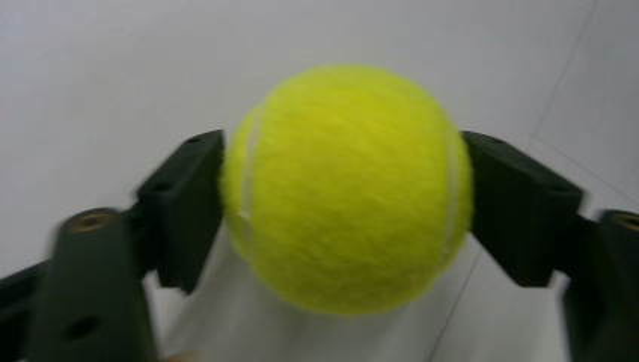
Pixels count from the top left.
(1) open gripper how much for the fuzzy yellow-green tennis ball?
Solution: 2.5 inches
